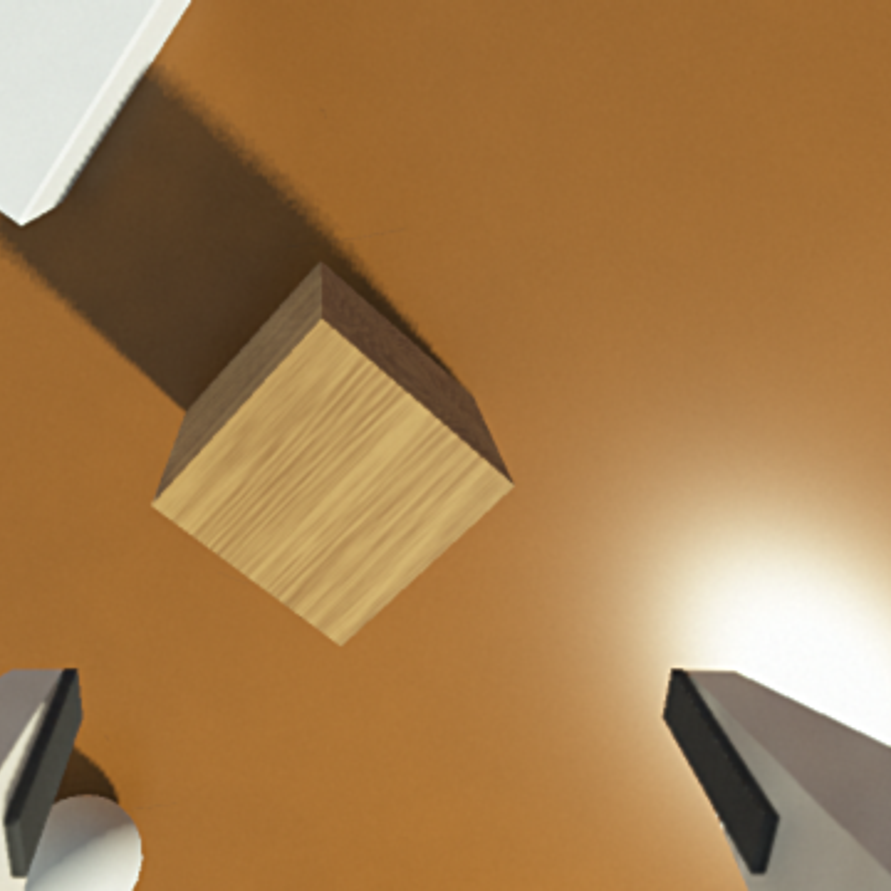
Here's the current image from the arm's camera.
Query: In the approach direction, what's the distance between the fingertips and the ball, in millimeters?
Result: Approx. 118 mm
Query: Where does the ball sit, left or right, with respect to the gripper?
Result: Left
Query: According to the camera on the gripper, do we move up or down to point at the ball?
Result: Down
